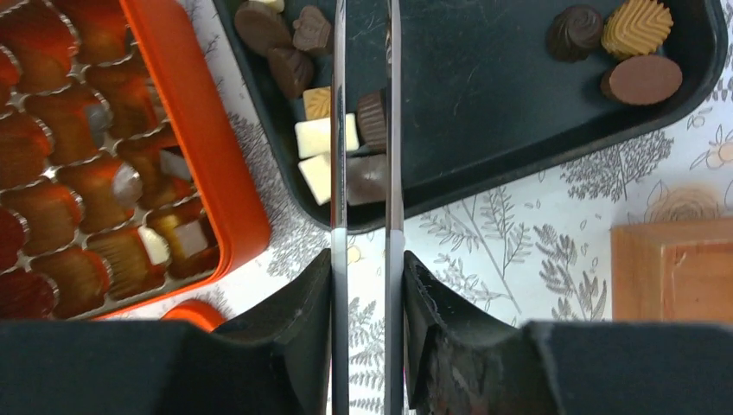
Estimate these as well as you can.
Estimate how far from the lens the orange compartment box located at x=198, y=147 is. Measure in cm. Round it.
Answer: ~20cm
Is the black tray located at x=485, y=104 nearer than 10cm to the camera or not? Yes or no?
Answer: no
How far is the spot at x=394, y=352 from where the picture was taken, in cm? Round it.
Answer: ~11cm
